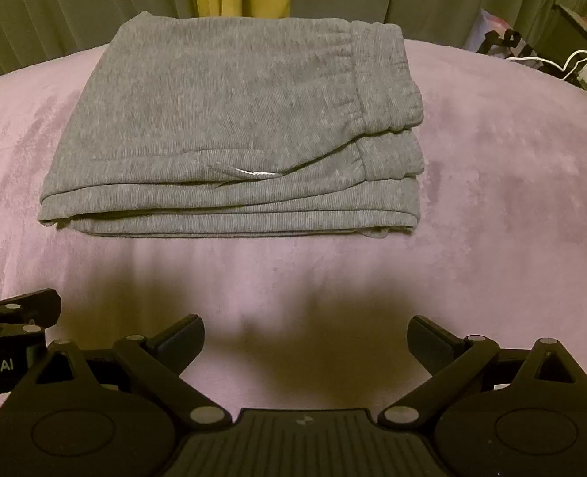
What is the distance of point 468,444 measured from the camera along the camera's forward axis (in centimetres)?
4.4

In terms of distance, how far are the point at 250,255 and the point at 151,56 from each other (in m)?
0.228

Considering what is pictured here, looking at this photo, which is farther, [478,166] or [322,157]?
[478,166]

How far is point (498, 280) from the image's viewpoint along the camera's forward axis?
0.246m

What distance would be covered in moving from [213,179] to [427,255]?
0.576ft

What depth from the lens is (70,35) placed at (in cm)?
89.9

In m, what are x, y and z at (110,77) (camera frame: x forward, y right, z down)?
(0.263, -0.180, -0.158)

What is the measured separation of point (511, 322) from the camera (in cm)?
23.1

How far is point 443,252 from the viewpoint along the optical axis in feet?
0.841

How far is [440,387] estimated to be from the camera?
6.5cm

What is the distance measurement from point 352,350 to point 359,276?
5.6cm

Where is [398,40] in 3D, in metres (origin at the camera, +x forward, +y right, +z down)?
(0.253, 0.094, -0.181)

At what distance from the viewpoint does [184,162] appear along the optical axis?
21.8 cm

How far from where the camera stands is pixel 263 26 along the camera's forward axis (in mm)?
289

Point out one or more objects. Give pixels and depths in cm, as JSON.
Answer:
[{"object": "pink blanket", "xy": [499, 172], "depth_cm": 29.2}]

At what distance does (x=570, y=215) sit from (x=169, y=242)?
1.344 ft

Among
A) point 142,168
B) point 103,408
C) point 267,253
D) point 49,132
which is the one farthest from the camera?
point 49,132
